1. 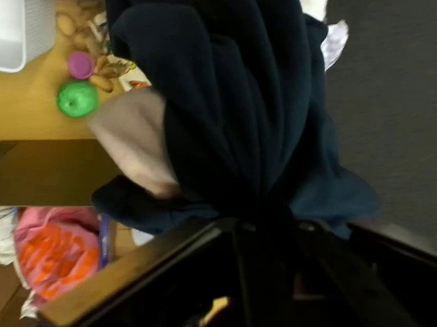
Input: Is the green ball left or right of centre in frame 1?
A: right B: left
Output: B
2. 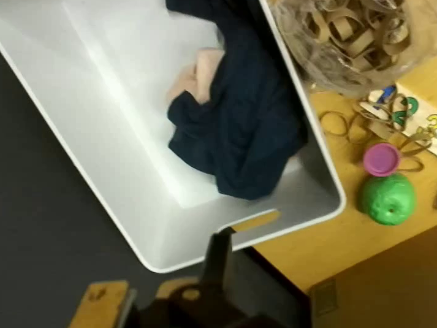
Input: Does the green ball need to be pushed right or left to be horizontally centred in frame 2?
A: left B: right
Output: A
